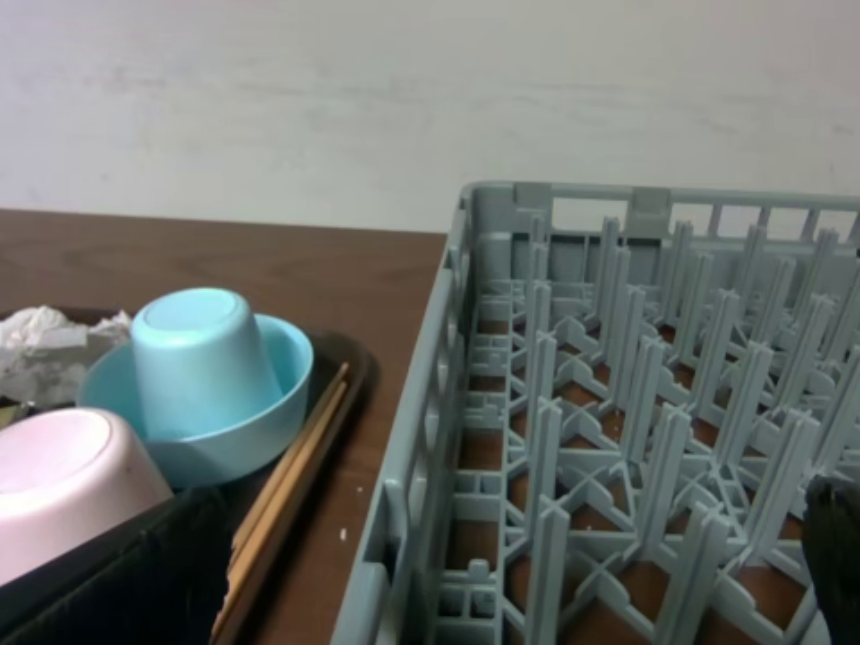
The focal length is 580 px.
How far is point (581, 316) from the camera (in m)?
0.45
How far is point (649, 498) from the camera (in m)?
0.26
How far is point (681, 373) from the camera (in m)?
0.41
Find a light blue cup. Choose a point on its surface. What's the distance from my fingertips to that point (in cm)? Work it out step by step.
Where the fingertips would meet: at (502, 533), depth: about 9.5 cm
Light blue cup: at (208, 382), depth: about 28.1 cm
Forward = object depth - fingertip depth = 28.1 - 9.5 = 18.6 cm
Right of the fingertips: about -14.3 cm
Down from the fingertips: about -0.5 cm
Distance = sqrt(forward^2 + right^2 + down^2) = sqrt(18.6^2 + (-14.3)^2 + (-0.5)^2) = 23.5 cm
